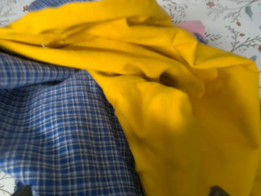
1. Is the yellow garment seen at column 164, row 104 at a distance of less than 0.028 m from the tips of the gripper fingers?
nope
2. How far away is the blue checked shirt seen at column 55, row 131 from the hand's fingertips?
2.5 in
